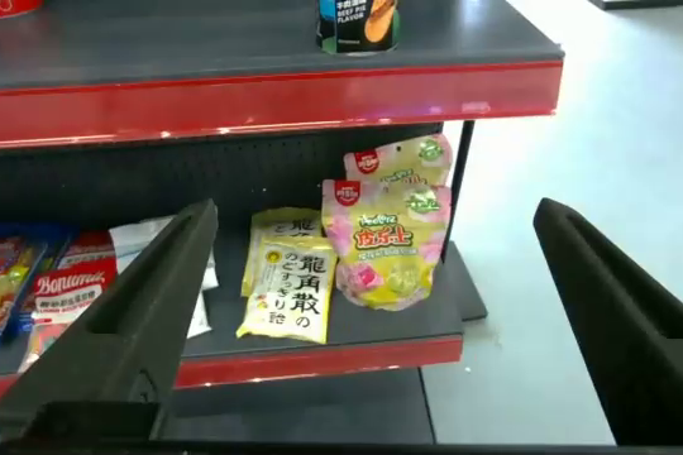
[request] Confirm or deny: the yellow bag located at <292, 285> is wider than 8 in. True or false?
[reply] False
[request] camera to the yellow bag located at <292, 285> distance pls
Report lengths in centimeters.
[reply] 64.3 cm
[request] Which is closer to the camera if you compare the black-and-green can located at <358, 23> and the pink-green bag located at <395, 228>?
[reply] The black-and-green can
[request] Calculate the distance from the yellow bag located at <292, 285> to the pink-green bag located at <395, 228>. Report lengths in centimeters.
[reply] 19.2 cm
